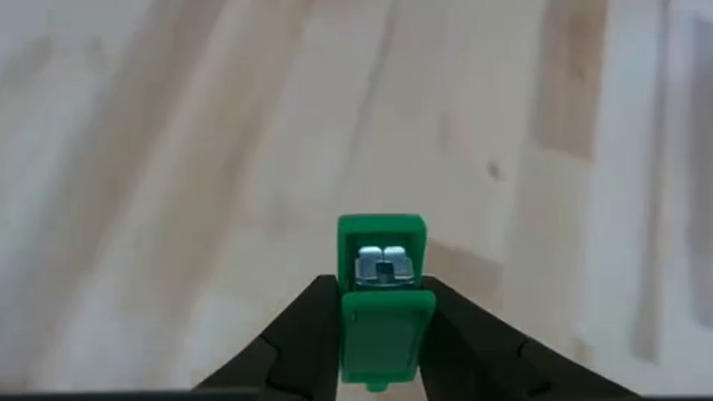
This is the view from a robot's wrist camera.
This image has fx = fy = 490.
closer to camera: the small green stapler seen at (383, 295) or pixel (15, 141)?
The small green stapler seen at (383, 295), by the look of it.

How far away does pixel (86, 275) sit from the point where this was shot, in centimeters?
Approximately 20.8cm.

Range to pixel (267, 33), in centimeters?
Pixel (267, 33) sits about 26.7cm away.

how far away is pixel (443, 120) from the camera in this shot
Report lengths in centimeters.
I'd estimate 27.0cm.

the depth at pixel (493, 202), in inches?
I'd say 10.2in.

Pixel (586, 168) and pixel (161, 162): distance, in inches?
It's about 8.9in.

